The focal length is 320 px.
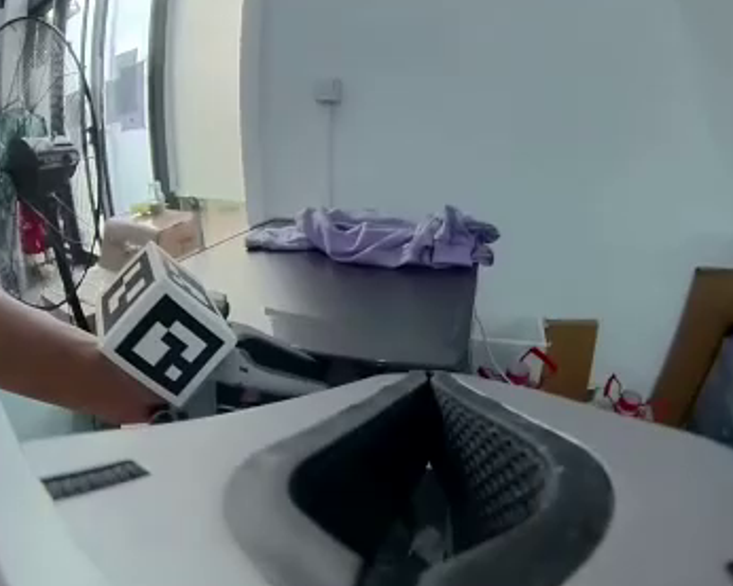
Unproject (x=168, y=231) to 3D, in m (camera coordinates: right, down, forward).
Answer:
(-0.902, -0.237, 1.378)

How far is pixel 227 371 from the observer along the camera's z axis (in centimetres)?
25.0

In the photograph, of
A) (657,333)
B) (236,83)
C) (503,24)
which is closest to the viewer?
(503,24)

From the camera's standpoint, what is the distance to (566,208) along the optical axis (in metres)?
0.842

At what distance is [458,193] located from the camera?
0.945 metres

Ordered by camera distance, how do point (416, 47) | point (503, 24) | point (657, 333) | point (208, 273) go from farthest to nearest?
point (657, 333) → point (416, 47) → point (503, 24) → point (208, 273)

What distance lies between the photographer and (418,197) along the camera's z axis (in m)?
0.998

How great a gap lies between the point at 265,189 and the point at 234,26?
35.11 inches

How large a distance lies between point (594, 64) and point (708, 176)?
548 millimetres

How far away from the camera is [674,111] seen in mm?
569

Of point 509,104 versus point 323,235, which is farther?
point 509,104

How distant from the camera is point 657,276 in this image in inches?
32.56

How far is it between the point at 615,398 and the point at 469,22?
4.032 ft

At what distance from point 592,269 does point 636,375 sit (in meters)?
0.556

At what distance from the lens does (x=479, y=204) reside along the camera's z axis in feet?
3.074

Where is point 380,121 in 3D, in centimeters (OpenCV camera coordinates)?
(2.7, -54.0, 92.4)

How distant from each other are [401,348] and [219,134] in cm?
161.9

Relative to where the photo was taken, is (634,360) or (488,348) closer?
(488,348)

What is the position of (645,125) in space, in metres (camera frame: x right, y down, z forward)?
(0.821, -0.467, 0.631)

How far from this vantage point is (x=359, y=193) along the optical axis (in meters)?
1.064

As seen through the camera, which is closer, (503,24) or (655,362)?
(503,24)

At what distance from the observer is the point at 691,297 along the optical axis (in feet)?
2.622

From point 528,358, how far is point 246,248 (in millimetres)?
772
